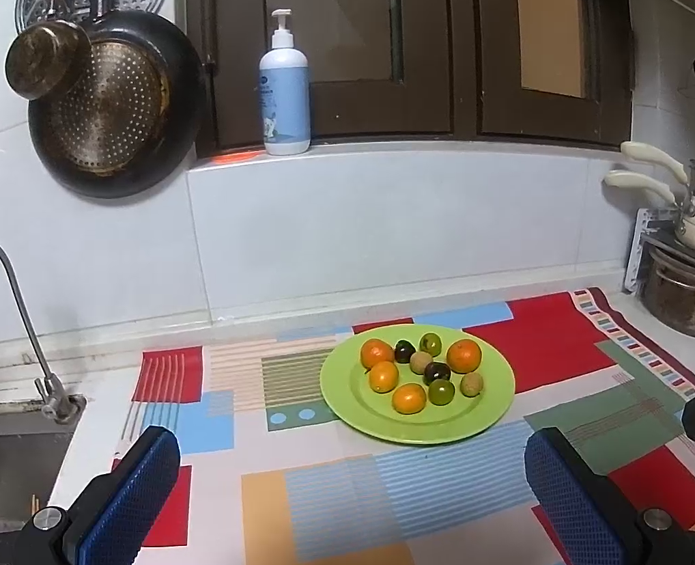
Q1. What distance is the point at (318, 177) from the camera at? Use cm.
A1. The depth is 50.5 cm.

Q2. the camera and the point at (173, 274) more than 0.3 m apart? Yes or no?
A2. Yes

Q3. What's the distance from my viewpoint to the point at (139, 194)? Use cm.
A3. I'd estimate 46.2 cm.

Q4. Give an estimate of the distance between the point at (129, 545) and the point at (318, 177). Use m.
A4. About 0.472 m apart.

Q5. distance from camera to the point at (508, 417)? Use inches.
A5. Maybe 16.0 in.

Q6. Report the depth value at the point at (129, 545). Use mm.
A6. Depth: 72 mm.

